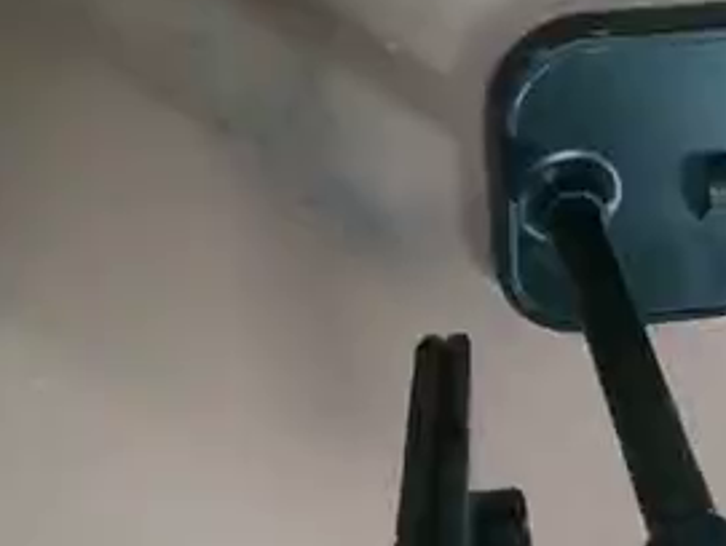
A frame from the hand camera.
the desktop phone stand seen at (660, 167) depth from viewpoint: 366 millimeters.
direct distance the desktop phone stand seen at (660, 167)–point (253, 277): 158 millimeters.
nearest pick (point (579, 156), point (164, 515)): Point (579, 156).
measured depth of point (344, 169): 380 millimeters.
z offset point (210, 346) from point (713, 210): 59 millimeters.
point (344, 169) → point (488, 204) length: 56 millimeters.
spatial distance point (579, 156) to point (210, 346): 163 millimeters.
